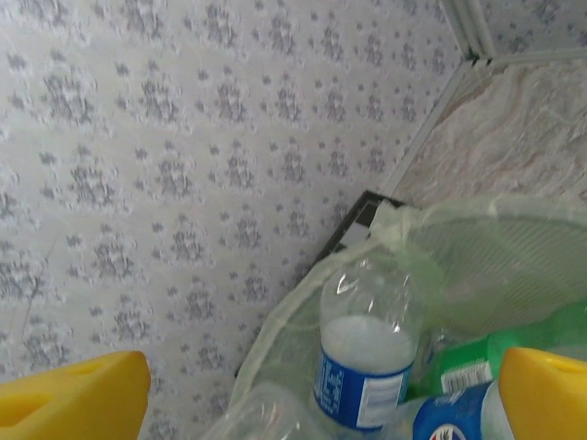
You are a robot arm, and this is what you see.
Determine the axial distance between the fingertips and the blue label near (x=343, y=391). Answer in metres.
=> 0.086 m
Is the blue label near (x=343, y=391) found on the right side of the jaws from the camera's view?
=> Yes
